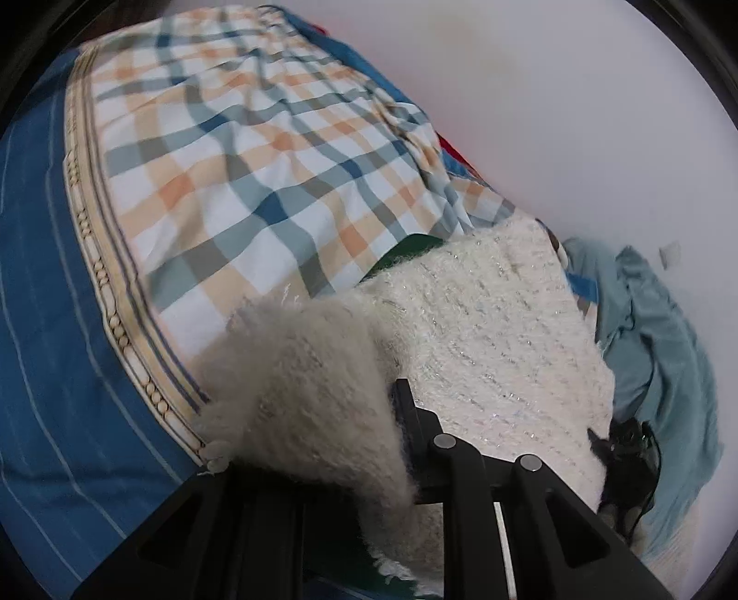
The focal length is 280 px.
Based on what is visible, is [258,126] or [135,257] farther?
[258,126]

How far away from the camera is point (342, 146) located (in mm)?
285

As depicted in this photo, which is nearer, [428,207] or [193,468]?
[193,468]

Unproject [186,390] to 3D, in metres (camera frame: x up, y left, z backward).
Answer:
(-0.043, 0.104, -0.132)

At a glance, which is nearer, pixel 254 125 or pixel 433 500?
pixel 433 500

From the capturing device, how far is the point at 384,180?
30.4 cm

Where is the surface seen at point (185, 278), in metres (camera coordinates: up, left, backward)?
(0.022, 0.117, -0.151)

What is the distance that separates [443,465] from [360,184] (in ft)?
0.894

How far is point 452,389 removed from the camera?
14.9cm

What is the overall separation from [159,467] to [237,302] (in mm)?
114

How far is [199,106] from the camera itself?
18.5 cm

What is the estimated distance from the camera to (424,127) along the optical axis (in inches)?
15.60

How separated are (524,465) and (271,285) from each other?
0.175 meters

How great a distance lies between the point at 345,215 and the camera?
24.8 cm

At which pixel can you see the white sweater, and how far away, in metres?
(484,333), 0.166 metres

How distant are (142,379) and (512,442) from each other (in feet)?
0.717

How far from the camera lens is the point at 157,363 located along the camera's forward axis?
12.6cm

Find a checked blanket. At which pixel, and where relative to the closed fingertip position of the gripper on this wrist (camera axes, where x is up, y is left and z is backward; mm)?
(240,152), offset (176, 114, -71)

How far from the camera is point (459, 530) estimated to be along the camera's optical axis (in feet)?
0.143

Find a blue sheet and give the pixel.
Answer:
(42,323)
